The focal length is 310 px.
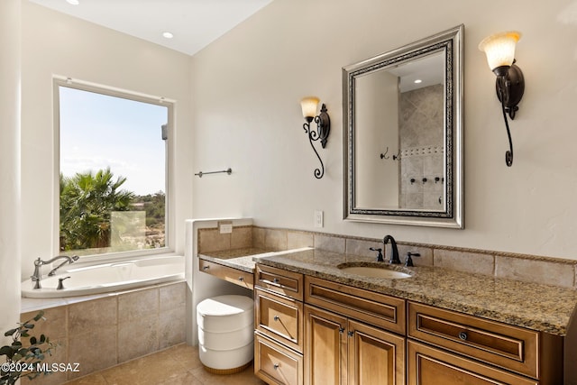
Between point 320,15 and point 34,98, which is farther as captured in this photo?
point 34,98

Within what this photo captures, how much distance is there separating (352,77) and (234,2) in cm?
144

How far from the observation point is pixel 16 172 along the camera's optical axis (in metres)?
1.82

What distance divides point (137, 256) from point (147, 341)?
1.18 m

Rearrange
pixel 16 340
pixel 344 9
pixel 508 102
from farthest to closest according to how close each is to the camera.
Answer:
pixel 344 9
pixel 16 340
pixel 508 102

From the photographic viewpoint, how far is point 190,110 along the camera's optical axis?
12.6 feet

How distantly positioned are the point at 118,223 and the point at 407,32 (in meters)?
3.20

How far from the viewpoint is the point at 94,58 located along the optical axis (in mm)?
3158

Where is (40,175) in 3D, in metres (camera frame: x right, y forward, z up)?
(-2.25, 2.84, 0.15)

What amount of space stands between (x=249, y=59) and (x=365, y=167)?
5.57 feet

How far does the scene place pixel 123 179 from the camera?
11.2 ft

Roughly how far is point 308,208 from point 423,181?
2.98 ft

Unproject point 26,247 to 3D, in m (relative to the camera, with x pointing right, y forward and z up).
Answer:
(-2.30, 2.76, -0.48)

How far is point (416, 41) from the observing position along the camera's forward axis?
181cm

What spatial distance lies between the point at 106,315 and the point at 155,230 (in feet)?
4.57

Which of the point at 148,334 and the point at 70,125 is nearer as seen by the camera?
the point at 148,334

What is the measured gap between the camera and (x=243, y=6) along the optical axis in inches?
113

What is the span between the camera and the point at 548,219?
1.40 meters

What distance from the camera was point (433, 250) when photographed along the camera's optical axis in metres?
1.74

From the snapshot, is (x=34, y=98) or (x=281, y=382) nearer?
(x=281, y=382)

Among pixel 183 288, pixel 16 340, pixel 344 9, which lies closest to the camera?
pixel 16 340

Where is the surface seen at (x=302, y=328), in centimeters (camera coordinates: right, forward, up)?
(8, 174, -75)

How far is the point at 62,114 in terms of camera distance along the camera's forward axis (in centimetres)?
307
